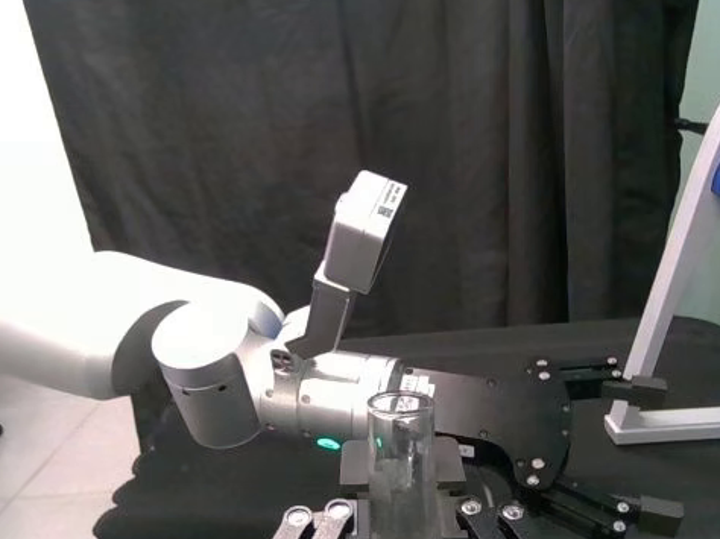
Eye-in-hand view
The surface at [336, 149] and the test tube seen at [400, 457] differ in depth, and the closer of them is the test tube seen at [400, 457].
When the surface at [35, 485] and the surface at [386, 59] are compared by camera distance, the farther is the surface at [35, 485].
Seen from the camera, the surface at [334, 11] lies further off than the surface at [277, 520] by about 65 cm.
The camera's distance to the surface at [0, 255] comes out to 43 cm.
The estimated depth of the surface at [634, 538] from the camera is 40 cm.
